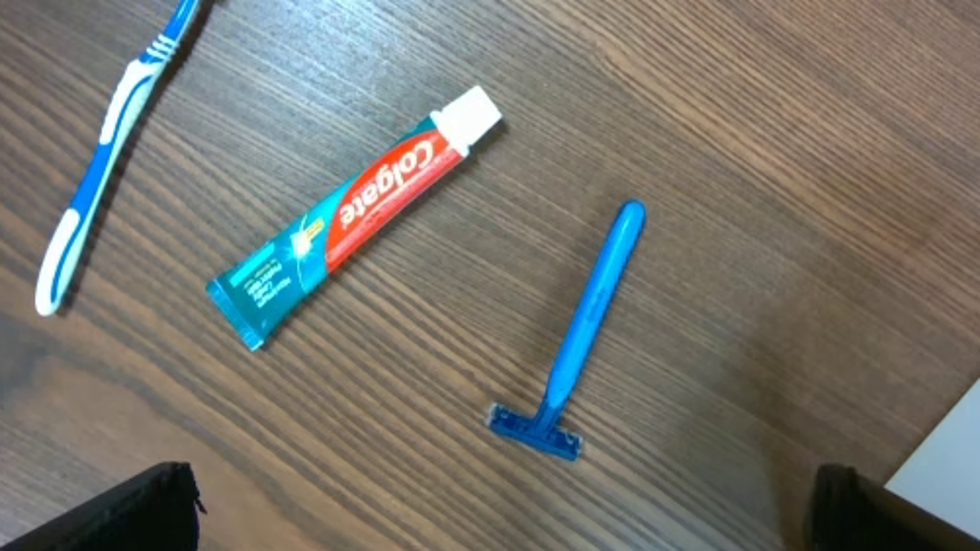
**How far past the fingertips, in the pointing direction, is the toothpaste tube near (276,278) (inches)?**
6

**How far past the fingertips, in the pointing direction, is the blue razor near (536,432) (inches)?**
6

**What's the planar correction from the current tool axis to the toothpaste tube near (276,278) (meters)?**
left 0.09 / down 0.05

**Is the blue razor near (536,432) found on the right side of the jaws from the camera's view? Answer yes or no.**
Yes

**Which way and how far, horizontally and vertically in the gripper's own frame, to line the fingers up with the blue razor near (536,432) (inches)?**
right 1 / down 4

